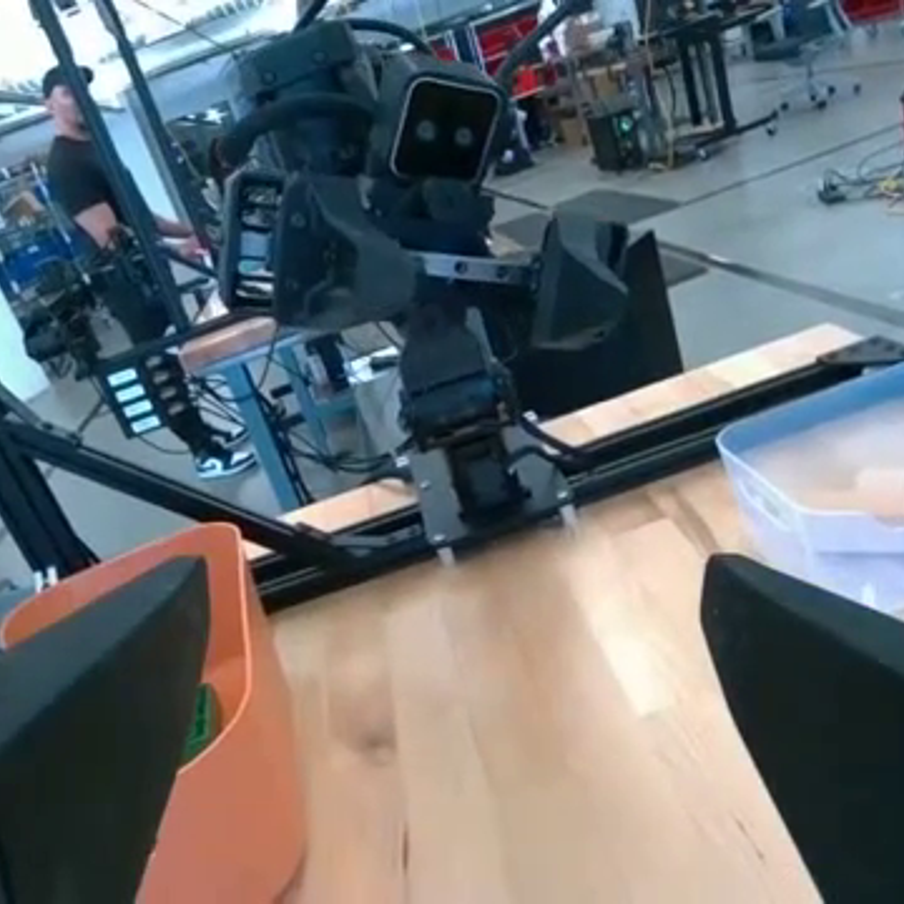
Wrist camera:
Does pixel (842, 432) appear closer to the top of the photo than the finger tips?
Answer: yes
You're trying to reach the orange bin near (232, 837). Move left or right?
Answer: left
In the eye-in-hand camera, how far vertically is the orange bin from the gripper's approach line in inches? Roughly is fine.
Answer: down 10
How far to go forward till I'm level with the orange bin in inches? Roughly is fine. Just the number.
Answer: 8
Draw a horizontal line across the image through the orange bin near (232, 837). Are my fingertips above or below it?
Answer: above
